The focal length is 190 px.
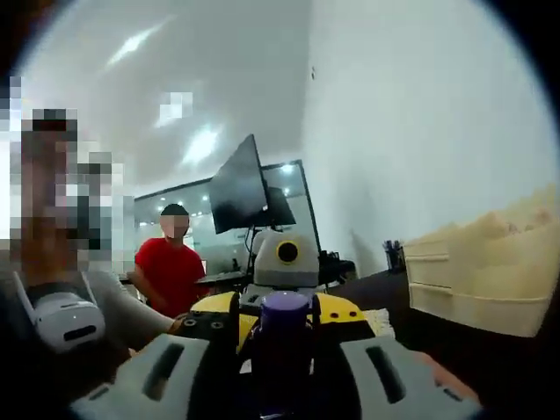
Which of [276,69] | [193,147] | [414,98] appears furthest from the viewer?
[193,147]

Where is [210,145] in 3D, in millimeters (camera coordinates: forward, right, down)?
(2196, -902, -841)

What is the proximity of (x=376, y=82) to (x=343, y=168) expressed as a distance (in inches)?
29.28

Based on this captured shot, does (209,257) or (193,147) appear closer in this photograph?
(193,147)

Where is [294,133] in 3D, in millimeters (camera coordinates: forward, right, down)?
(2290, 186, -1010)

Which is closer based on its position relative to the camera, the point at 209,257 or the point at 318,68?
the point at 318,68

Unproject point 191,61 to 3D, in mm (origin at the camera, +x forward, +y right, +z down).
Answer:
(1028, -730, -1232)

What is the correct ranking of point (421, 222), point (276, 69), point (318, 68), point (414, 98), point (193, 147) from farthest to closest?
1. point (193, 147)
2. point (276, 69)
3. point (318, 68)
4. point (421, 222)
5. point (414, 98)

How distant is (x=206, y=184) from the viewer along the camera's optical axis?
2.919 m

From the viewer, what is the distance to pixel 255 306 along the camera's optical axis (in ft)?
0.516

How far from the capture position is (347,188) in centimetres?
127.2

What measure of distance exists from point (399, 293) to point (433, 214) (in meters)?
0.298

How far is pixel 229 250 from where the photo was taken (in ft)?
8.766

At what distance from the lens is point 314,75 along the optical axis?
1.273 meters

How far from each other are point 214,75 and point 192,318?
1789mm

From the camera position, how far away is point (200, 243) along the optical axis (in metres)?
2.741

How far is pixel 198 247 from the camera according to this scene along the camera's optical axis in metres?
2.729

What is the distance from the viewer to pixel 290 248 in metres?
0.206

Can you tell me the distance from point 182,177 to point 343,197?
2.515 metres

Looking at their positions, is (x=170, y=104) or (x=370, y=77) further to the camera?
(x=170, y=104)

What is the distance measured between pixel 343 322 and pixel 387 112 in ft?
2.704

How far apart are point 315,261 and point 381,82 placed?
0.793 meters

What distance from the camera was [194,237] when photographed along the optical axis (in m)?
2.772
